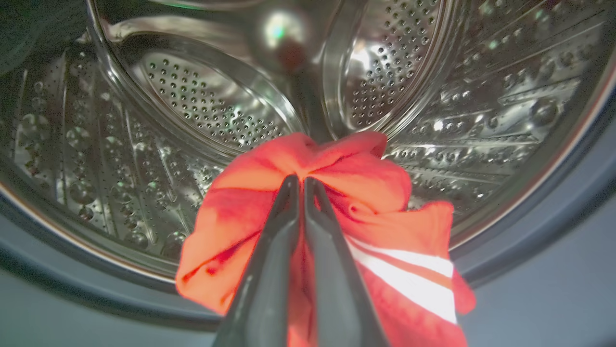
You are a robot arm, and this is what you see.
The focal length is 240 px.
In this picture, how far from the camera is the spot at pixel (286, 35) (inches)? The camera is 14.1 in from the spot at pixel (286, 35).
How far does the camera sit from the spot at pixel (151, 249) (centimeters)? Close to 19.4 cm.
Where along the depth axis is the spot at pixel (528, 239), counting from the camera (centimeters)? Approximately 15.1 cm.
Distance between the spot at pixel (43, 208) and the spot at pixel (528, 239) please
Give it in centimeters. Roughly 29.5 cm.
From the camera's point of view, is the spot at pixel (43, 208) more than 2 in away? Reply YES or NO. YES
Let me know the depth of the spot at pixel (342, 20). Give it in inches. Somewhere near 13.9 in.
